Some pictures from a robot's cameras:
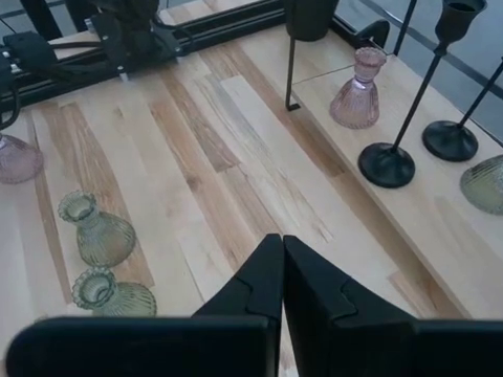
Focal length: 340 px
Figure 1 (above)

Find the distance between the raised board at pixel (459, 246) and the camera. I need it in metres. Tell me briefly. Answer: Roughly 0.369 metres from the viewpoint.
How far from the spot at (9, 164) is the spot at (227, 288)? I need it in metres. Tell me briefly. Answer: It's about 0.535 metres.
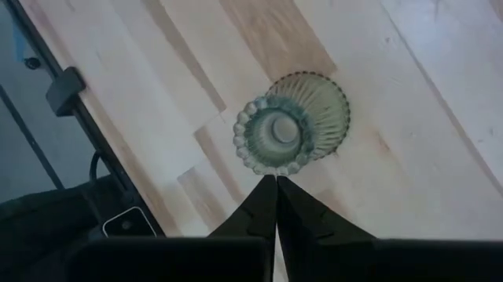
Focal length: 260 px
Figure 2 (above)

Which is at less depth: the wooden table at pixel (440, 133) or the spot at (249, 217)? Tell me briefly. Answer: Going with the spot at (249, 217).
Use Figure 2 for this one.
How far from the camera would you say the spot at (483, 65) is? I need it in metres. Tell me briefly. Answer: Roughly 0.155 metres.
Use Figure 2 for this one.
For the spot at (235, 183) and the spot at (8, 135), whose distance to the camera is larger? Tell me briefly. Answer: The spot at (8, 135) is further away.
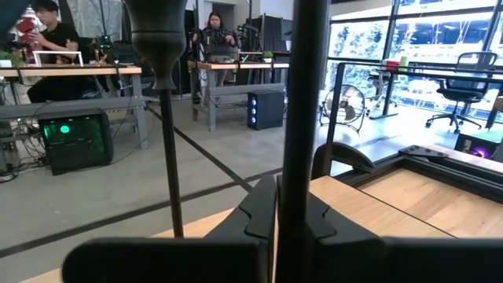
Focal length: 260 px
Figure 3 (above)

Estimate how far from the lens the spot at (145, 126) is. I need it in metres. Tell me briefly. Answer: Somewhere near 2.877 metres.
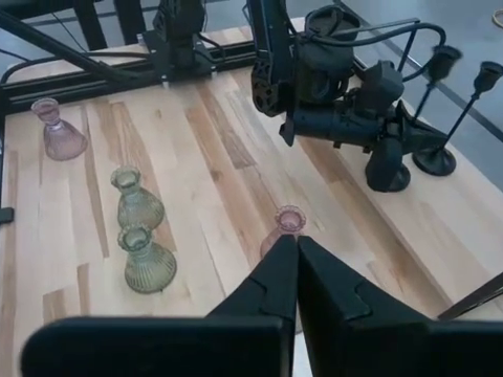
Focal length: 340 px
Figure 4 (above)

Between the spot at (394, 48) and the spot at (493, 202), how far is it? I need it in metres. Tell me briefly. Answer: My estimate is 2.430 metres.
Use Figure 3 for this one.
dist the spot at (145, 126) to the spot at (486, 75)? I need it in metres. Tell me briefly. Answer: Roughly 4.108 metres in a straight line.
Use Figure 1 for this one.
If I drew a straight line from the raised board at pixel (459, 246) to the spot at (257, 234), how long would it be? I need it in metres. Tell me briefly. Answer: I'd say 0.229 metres.
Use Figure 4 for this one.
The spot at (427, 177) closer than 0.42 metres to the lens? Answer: Nope.
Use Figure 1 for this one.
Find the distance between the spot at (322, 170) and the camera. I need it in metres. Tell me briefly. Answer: About 0.491 metres from the camera.
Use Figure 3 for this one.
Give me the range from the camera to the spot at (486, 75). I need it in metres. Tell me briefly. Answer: Around 3.062 metres.
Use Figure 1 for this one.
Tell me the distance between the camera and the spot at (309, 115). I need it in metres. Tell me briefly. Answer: I'd estimate 0.500 metres.
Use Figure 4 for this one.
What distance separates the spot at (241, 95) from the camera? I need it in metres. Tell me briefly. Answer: The depth is 0.730 metres.
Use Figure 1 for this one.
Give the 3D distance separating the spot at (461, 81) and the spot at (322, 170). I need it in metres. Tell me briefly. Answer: Somewhere around 1.914 metres.
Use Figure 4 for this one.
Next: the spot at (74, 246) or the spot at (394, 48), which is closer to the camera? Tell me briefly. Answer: The spot at (74, 246), I think.
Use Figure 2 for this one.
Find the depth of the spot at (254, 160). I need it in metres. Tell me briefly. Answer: It's about 0.126 metres away.
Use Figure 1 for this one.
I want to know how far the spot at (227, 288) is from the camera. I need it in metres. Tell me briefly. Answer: Close to 0.069 metres.
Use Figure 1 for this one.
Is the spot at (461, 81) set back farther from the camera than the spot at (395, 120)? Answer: Yep.
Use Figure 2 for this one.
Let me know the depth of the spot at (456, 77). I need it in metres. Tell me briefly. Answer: 0.160 metres.
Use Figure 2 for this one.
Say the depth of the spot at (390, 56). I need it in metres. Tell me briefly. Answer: Around 0.171 metres.
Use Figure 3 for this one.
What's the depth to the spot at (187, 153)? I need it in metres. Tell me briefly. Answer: Maybe 2.744 metres.
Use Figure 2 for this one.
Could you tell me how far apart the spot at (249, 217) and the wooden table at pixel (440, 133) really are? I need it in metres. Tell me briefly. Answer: Estimated: 0.165 metres.
